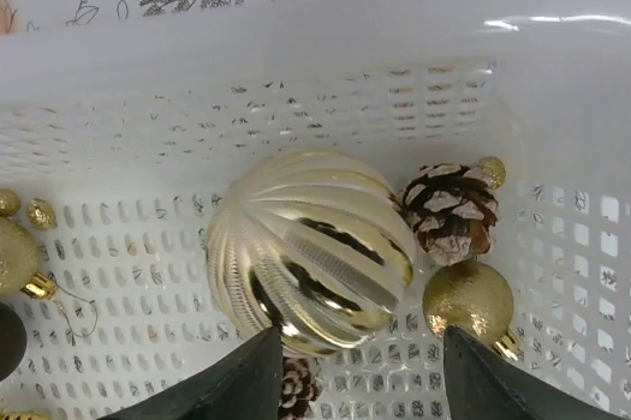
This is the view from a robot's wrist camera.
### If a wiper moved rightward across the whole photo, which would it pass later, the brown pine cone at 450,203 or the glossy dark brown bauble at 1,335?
the brown pine cone

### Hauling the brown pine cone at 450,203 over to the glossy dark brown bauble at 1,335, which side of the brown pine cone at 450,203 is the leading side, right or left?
left

